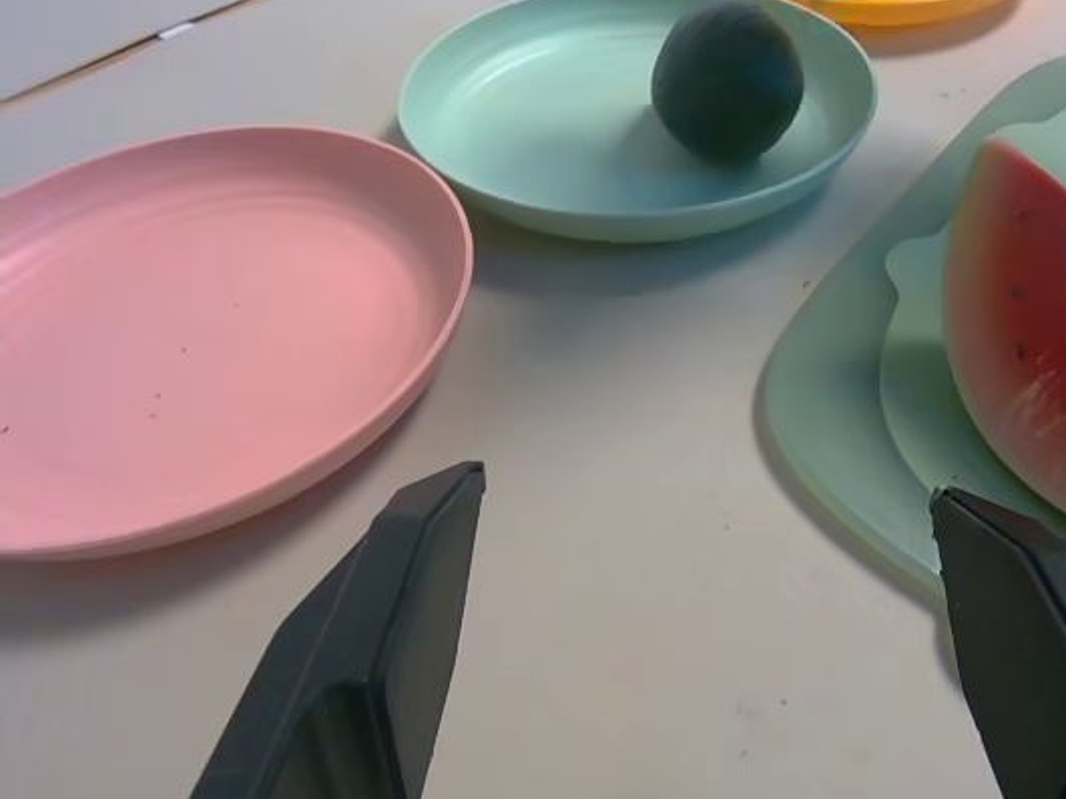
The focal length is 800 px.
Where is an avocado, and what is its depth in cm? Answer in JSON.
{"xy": [729, 71], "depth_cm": 27.9}
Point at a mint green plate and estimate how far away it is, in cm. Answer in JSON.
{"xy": [524, 105], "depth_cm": 34.4}
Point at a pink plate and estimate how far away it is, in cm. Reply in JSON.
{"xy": [229, 302], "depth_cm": 27.0}
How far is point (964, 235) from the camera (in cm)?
20.5
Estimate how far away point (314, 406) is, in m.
0.24
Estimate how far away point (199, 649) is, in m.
0.20
